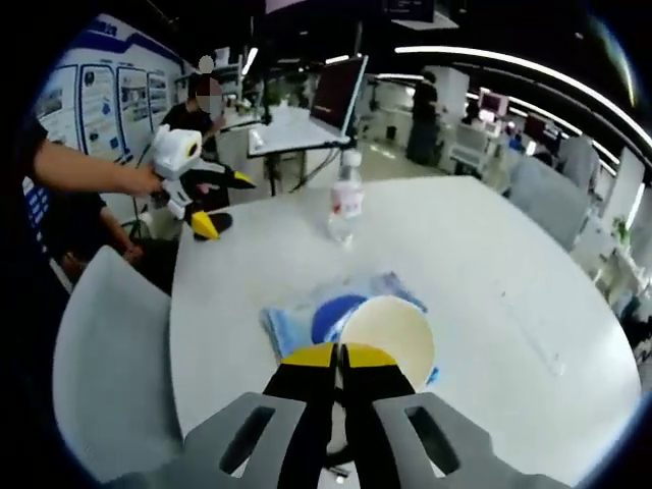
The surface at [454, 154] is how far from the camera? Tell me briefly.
It's 2302 millimeters away.

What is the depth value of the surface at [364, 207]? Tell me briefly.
The depth is 546 millimeters.

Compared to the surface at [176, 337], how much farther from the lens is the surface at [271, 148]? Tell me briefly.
I'd say 231 millimeters.

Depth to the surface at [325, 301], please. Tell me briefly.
319 millimeters from the camera.

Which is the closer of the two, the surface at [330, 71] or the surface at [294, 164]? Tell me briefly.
Should be the surface at [330, 71].

